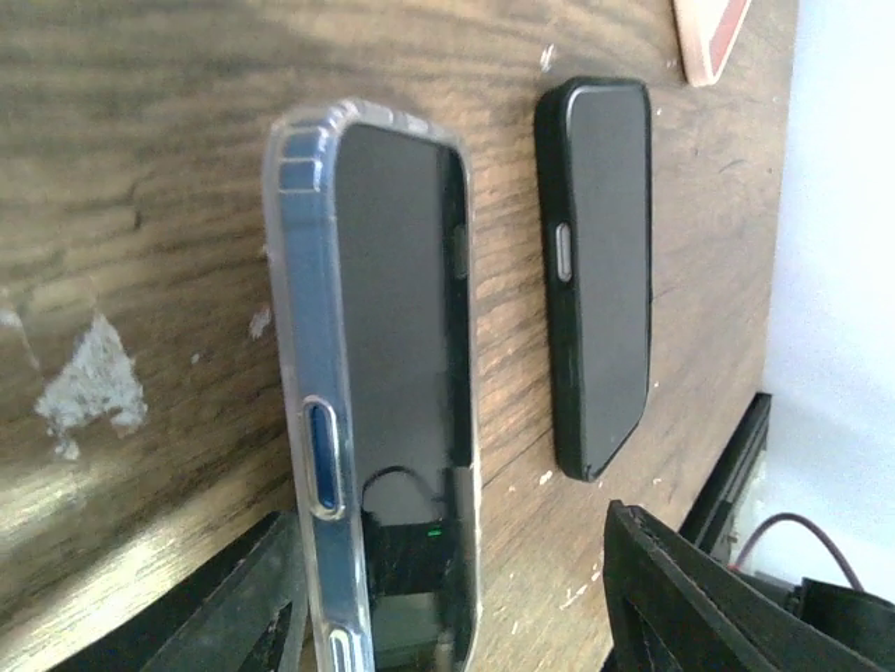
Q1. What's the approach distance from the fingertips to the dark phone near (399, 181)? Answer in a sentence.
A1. Along where the gripper points, the separation between its tips and the dark phone near (399, 181) is 1.7 inches.

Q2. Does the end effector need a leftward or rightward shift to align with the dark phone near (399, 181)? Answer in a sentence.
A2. To line up with the dark phone near (399, 181), the gripper must shift left.

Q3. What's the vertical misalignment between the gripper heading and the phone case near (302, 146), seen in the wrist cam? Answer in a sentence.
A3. Relative to where the jaws point in the wrist view, the phone case near (302, 146) is 2.5 inches up.

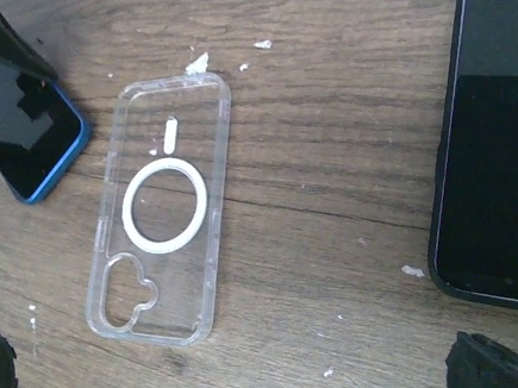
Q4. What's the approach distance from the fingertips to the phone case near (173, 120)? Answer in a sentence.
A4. Along where the gripper points, the separation between its tips and the phone case near (173, 120) is 8.0 inches.

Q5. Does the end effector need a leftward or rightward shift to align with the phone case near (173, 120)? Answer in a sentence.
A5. To line up with the phone case near (173, 120), the gripper must shift left.

